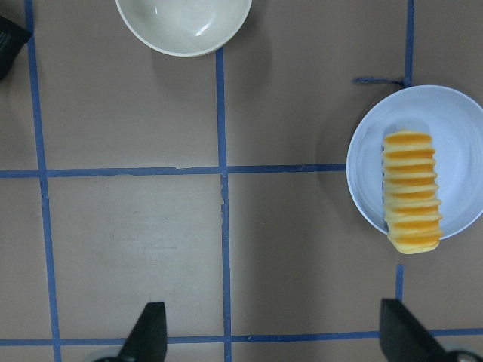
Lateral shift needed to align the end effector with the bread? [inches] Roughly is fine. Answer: Right by 7 inches.
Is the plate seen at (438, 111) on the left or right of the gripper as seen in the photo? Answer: Right.
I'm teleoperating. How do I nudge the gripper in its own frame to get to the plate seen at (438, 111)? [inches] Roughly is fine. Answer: Right by 10 inches, up by 5 inches and forward by 12 inches.
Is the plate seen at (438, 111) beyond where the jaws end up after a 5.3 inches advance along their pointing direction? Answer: Yes.
